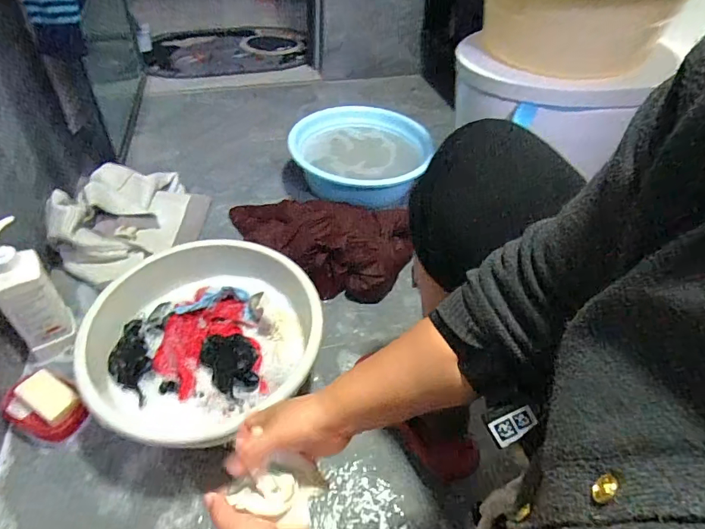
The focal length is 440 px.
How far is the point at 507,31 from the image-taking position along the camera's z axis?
2.562ft

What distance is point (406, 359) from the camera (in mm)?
422

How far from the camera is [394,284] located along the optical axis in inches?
39.29

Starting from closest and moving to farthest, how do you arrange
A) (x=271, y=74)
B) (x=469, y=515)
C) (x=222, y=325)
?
(x=469, y=515)
(x=222, y=325)
(x=271, y=74)

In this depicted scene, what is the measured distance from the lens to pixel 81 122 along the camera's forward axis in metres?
1.111

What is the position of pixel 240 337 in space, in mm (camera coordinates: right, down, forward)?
(-204, 129, 800)

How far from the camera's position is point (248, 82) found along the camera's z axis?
5.591 feet

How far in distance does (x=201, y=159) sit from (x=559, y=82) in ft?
3.196

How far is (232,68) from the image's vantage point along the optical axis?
71.55 inches

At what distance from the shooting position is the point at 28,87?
3.183 feet

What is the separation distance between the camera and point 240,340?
797 millimetres

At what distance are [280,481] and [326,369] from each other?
15.65 inches

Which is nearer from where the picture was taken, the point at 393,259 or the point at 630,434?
the point at 630,434

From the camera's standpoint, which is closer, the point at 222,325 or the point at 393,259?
the point at 222,325

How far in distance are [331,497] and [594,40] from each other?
870 millimetres

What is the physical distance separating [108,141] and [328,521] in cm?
108.9

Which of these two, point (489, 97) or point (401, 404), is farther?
point (489, 97)

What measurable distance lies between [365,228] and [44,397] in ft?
2.238

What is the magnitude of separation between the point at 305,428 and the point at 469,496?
0.414 meters

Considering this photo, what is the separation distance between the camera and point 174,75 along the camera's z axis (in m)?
1.715

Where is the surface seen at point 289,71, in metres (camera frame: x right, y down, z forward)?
(-0.268, -0.824, 1.815)

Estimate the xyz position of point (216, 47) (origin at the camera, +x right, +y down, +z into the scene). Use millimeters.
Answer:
(-620, -996, 1932)

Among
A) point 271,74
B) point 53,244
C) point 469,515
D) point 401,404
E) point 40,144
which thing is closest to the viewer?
point 401,404
